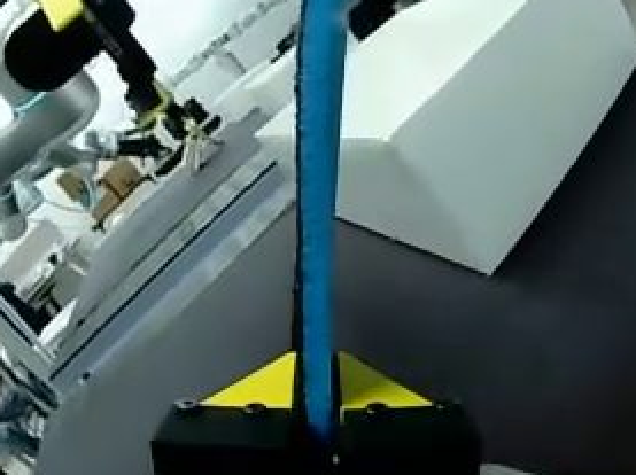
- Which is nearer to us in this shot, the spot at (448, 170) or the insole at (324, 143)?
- The insole at (324, 143)
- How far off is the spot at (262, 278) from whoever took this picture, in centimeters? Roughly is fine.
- ~65 cm
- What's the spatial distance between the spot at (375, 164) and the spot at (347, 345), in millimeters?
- ~163 mm
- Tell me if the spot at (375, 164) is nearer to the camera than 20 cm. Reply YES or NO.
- NO
